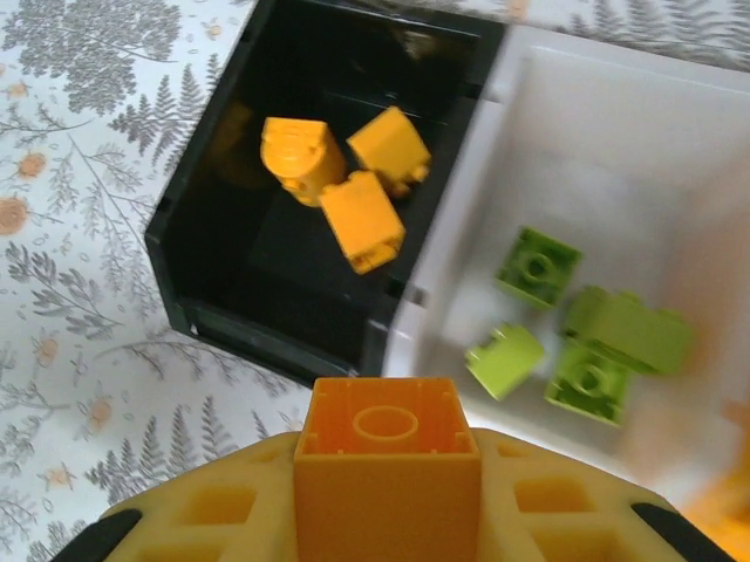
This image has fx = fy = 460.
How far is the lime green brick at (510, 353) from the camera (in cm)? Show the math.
Real size ≈ 3.2 cm
Edge pixels: (479, 380), (533, 335)
Size in the image = √((533 - 479)² + (380 - 335)²) = 70 px
Depth = focal length · real size / size in the image = 460 · 3.2 / 70 = 21.0 cm
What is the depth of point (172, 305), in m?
0.226
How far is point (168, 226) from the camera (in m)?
0.203
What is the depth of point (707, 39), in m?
0.256
